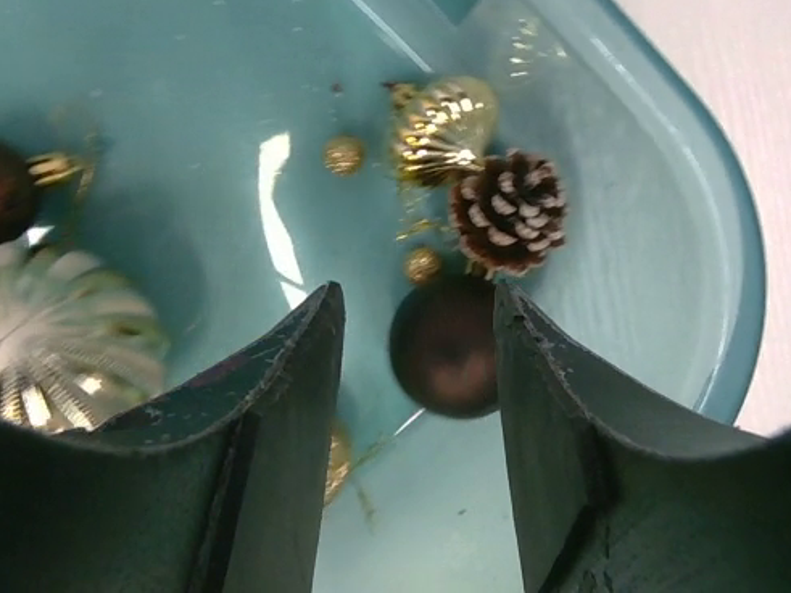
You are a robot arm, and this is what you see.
Operator: If you crop this photo a little at a time from the top edge, which of the pine cone or the shiny brown ball ornament near (x=440, y=342) gets cut off first?
Robot: The pine cone.
Operator: If this photo were flipped upside down, would the pine cone appear above the shiny brown ball ornament near (x=440, y=342)?
Robot: No.
